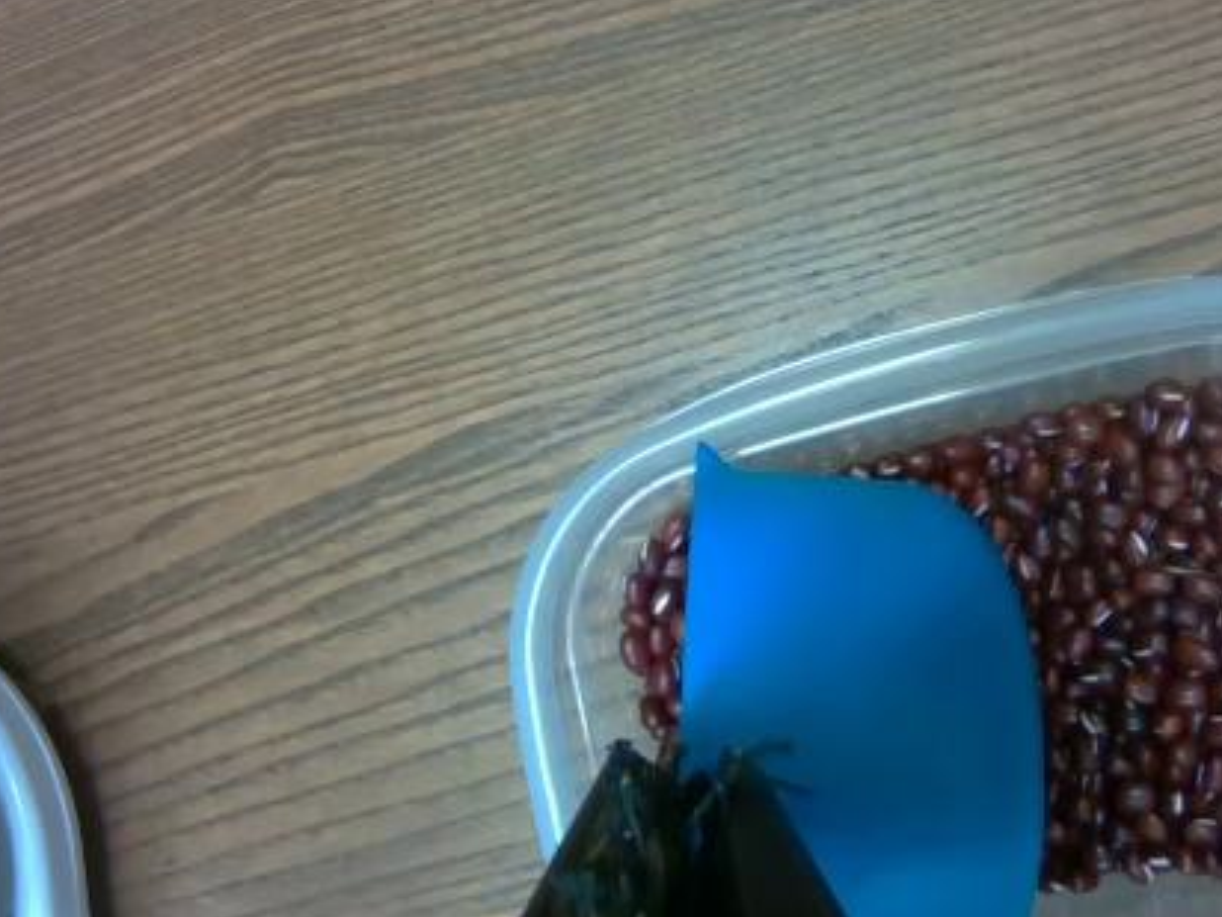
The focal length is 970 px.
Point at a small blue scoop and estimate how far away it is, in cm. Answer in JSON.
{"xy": [858, 657], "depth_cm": 11.8}
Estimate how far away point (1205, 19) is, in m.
0.226
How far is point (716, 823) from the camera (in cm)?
8.1
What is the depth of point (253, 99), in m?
0.270
